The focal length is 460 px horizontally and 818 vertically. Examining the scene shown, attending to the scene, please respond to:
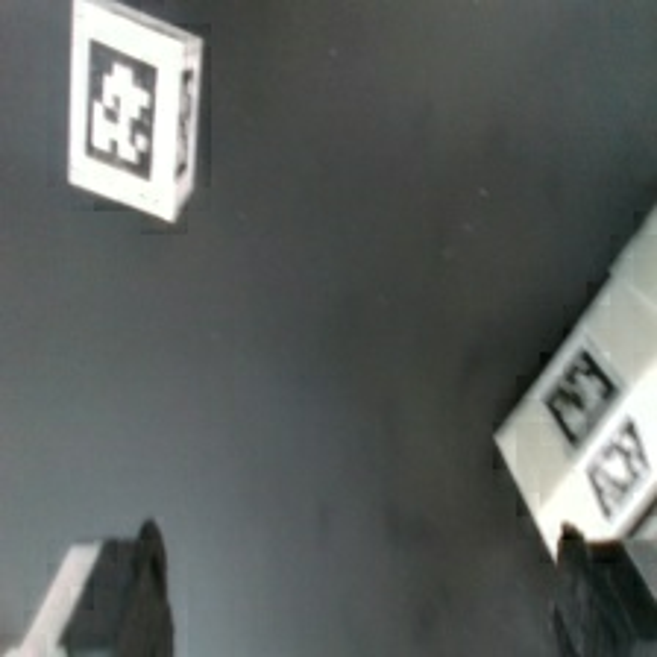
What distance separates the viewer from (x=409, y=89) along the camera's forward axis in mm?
172

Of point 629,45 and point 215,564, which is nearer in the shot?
point 629,45

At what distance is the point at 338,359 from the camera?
0.622ft

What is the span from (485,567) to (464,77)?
0.12 meters

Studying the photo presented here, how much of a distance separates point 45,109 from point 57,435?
72 millimetres

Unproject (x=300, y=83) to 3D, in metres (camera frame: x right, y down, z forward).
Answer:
(-0.012, -0.049, 0.169)

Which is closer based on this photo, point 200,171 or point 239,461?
point 200,171

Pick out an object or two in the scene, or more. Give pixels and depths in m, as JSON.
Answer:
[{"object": "tagged white block", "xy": [602, 420], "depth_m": 0.167}]

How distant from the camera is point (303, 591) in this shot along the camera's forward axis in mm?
209

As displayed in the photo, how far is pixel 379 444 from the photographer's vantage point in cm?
19.8

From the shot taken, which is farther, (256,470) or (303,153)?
(256,470)

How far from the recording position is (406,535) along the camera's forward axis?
0.682 feet

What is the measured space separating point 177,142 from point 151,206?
1.4 cm

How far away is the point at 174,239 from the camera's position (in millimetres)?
176

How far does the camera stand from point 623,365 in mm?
169

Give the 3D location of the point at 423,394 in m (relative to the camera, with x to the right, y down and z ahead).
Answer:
(0.038, 0.017, 0.195)

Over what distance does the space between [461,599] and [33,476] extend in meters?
0.19

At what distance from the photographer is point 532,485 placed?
17.8 centimetres
